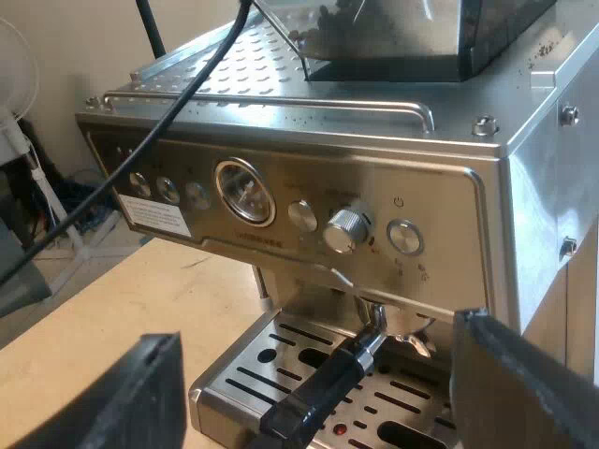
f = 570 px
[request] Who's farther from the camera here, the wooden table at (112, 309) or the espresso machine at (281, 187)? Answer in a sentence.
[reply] I'd go with the wooden table.
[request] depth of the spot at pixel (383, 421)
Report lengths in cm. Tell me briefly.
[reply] Around 45.9cm.
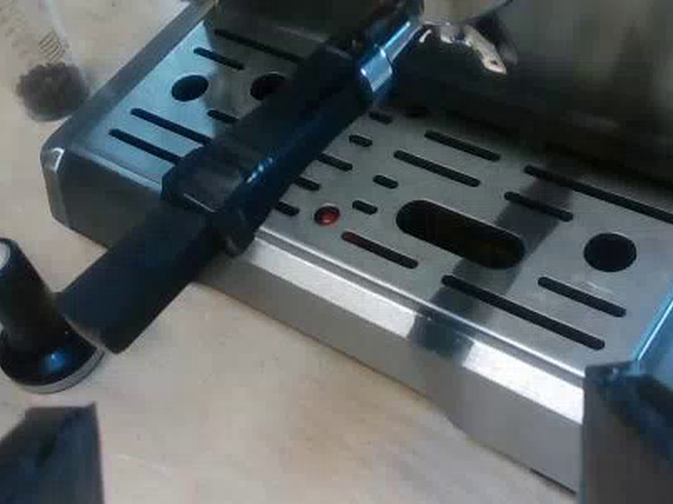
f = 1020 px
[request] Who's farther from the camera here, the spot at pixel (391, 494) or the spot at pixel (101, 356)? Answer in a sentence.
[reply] I'd go with the spot at pixel (101, 356).
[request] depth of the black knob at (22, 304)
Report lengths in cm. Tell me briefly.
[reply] Around 44.4cm.
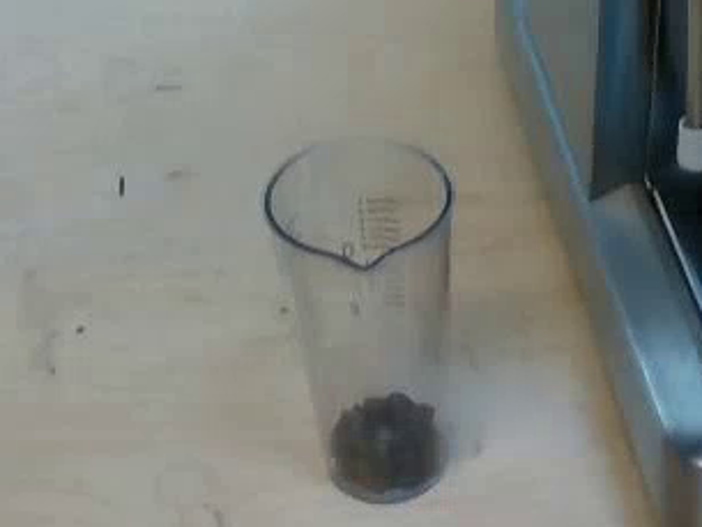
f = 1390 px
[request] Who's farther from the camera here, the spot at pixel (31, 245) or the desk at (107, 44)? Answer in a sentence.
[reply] I'd go with the desk at (107, 44).
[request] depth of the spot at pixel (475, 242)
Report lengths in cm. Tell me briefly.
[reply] Around 54.2cm.
